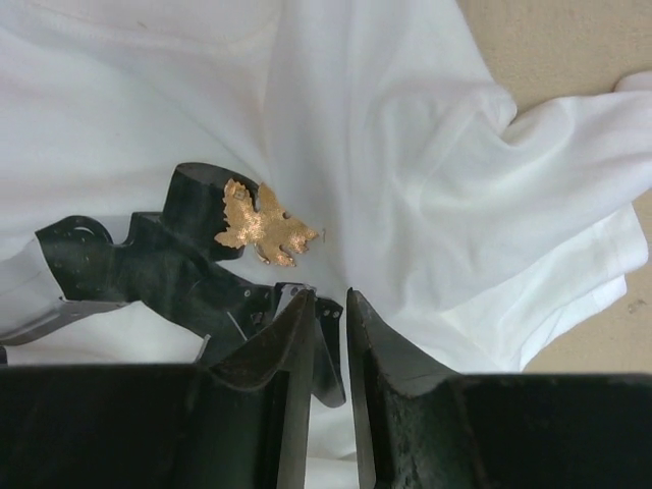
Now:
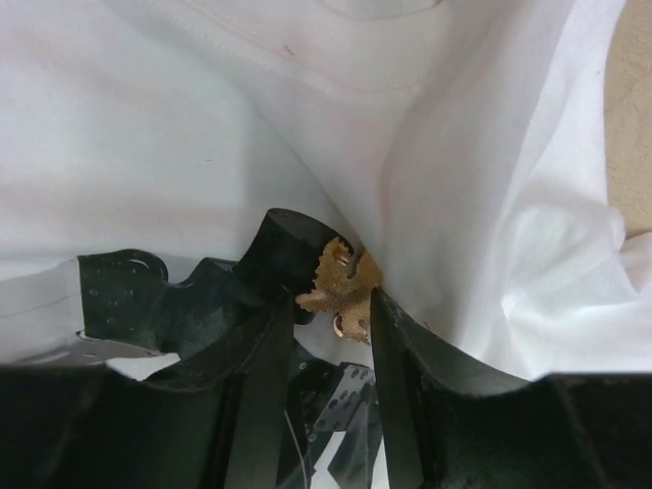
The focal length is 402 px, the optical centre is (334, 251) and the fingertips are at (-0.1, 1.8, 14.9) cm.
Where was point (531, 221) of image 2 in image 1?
[396, 111]
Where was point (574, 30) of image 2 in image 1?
out of view
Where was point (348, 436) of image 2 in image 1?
[315, 351]
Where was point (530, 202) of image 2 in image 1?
[391, 96]
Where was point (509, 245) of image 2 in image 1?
[383, 136]
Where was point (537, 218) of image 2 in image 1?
[400, 107]
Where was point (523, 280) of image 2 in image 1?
[411, 166]
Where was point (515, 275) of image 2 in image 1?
[403, 163]
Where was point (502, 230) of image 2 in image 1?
[366, 126]
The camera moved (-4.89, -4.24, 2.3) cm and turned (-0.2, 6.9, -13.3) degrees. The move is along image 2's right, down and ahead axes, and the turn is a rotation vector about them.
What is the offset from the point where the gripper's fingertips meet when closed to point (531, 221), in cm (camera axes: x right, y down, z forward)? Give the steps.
Match in image 1: (396, 111)
Lens distortion: small
With the camera's turn undone = (396, 111) rotated by (0.2, -6.9, 13.3) degrees = (378, 124)
Parallax in x = 378 − 531 = -153 px
Pixels from centre = 378 − 334 = 44 px
Depth = (focal length × move right − pixels from centre × move ahead) ÷ parallax = (402 × (-4.89) − 44 × 2.3) ÷ (-153) = (-1965.78 − 101.2) ÷ (-153) = -2066.98 ÷ (-153) = 13.5 cm
Right of the camera = (x − centre x) × depth ÷ focal length = (531 − 334) × 13.5 ÷ 402 = 6.6 cm
Down from the camera = (y − centre y) × depth ÷ focal length = (221 − 251) × 13.5 ÷ 402 = -1.0 cm
From the fingertips = (right, down, depth) − fingertips = (6.6, -1.0, 13.5) − (-0.1, 1.8, 14.9) = (6.7, -2.8, -1.4) cm
Would closing now pinch that exact spot? no
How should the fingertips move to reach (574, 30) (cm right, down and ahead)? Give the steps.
Match in image 1: out of view, so can't triangulate
Depth by eye ≈ 13.1 cm
Right of the camera = (x − centre x) × depth ÷ focal length = (574 − 334) × 13.1 ÷ 402 = 7.8 cm
Down from the camera = (y − centre y) × depth ÷ focal length = (30 − 251) × 13.1 ÷ 402 = -7.2 cm
From the fingertips = (right, down, depth) − fingertips = (7.8, -7.2, 13.1) − (-0.1, 1.8, 14.9) = (7.9, -9.0, -1.8) cm
Would closing now pinch that exact spot? no
